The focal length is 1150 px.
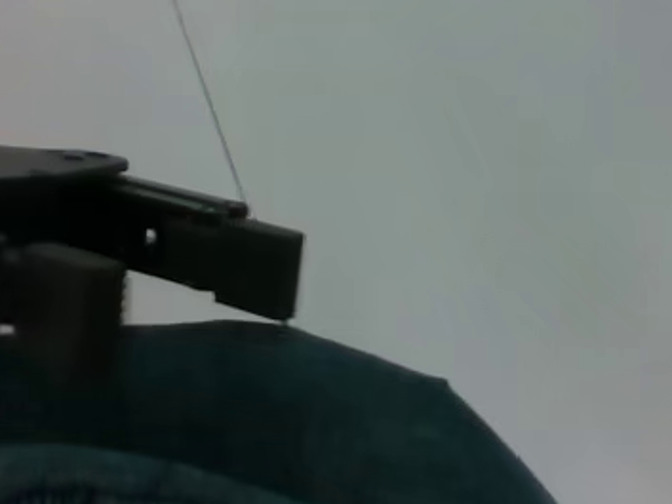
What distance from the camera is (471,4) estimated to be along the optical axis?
0.496 m

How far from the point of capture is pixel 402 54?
52.8 cm

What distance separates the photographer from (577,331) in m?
0.522

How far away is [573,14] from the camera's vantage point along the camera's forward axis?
0.468 meters

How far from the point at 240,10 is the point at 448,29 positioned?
123 mm

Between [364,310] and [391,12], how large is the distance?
6.48 inches

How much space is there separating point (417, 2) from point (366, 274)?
0.151m

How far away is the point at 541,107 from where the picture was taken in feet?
1.615

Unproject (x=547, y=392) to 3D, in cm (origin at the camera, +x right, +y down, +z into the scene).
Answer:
(10.0, 6.7, 54.5)

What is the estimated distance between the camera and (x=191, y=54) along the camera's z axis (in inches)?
24.05

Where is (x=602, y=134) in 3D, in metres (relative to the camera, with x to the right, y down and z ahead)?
(0.112, -0.050, 0.478)

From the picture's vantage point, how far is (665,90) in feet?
1.491

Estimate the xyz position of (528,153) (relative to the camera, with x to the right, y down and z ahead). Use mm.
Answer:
(85, -44, 505)

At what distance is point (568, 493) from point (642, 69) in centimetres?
21.6

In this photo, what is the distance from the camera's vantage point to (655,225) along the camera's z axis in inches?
18.81

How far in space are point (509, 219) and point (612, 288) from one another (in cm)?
5.6

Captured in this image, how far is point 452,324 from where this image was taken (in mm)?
570

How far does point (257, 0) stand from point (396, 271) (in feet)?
0.498
